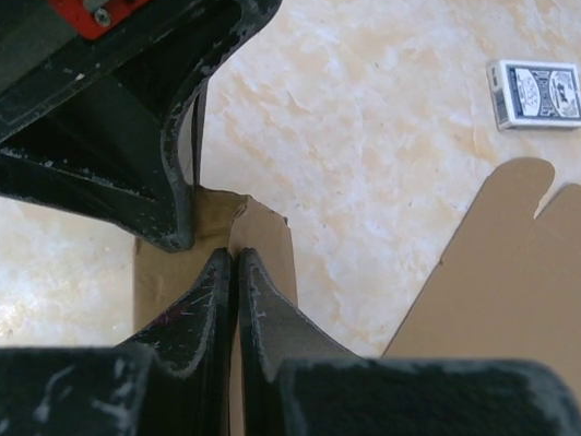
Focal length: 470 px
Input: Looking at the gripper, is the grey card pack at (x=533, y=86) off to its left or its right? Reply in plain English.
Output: To line up with the grey card pack at (x=533, y=86), the gripper must shift right.
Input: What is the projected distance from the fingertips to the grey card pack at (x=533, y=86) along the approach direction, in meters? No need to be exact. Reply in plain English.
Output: Along the tool axis, the grey card pack at (x=533, y=86) sits beyond the tool tip by 0.29 m.
